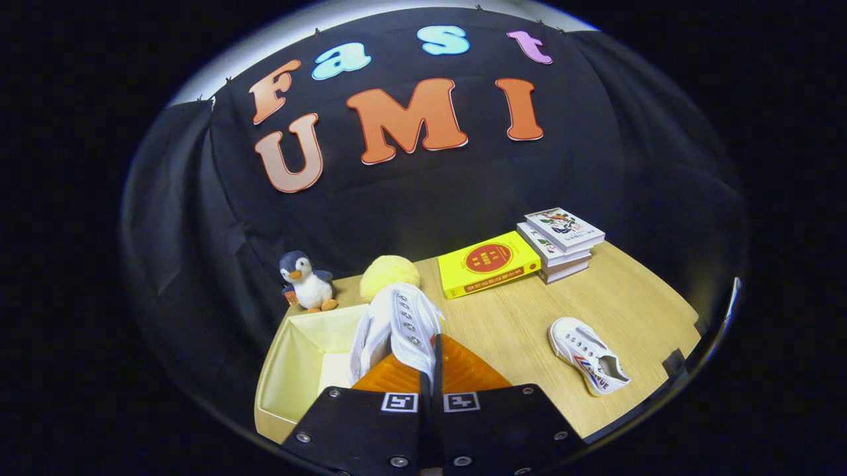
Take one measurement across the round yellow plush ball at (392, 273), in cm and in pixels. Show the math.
Actual span: about 15.1 cm
Edges: (359, 284), (415, 266)
Apparent span = sqrt((415 - 359)^2 + (284 - 266)^2) = 59 px
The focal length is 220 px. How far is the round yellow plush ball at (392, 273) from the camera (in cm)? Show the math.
Depth = focal length * actual span / apparent span = 220 * 15.1 / 59 = 56.3 cm
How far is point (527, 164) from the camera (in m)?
0.693
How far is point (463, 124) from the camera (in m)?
0.607
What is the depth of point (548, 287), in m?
0.498
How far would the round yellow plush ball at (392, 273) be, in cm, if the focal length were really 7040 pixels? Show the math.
Depth = focal length * actual span / apparent span = 7040 * 15.1 / 59 = 1801.8 cm
